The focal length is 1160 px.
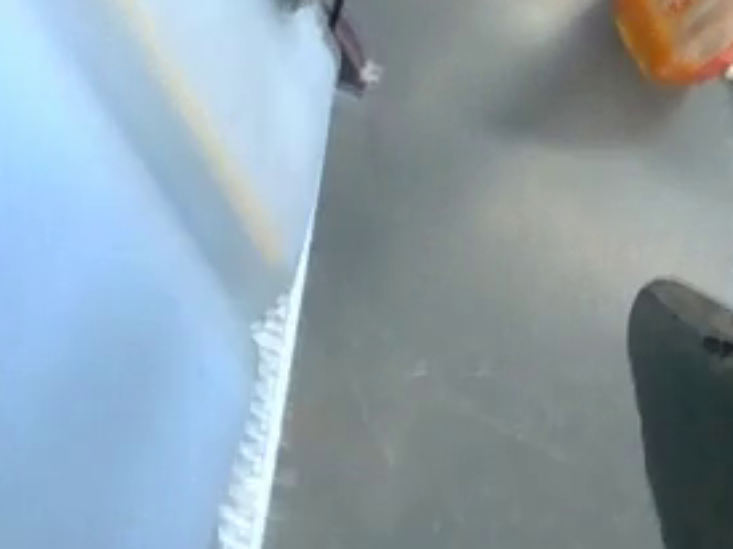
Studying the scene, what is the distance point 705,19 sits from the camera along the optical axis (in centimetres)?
83.2

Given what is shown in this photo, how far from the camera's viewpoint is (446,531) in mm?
625

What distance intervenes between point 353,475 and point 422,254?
14.9 cm

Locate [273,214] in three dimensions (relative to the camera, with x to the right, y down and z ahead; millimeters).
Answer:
(-15, -10, 188)

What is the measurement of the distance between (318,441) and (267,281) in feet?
1.41

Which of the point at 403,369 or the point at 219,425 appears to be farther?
the point at 403,369

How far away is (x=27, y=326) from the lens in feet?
0.43

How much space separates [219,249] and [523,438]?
1.721 feet

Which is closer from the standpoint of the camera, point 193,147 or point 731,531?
point 731,531

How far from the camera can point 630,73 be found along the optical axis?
0.88 metres

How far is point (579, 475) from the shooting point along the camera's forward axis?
0.69 metres

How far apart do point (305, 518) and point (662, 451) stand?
1.515ft

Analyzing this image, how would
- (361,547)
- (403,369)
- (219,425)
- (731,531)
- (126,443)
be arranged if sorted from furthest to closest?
1. (403,369)
2. (361,547)
3. (219,425)
4. (126,443)
5. (731,531)

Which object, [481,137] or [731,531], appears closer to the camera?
[731,531]

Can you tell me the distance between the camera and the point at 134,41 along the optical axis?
0.15m

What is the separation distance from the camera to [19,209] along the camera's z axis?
0.424 feet

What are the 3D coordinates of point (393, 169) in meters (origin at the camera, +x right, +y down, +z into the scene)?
(0.016, -0.066, 0.711)

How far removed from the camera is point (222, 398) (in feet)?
0.58

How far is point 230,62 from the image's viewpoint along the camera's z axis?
0.18 meters

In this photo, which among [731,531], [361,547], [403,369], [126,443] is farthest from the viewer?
[403,369]

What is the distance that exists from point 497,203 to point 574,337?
0.10m

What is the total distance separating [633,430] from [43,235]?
634 millimetres

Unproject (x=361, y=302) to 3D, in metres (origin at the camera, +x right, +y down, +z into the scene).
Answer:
(-0.004, 0.014, 0.658)
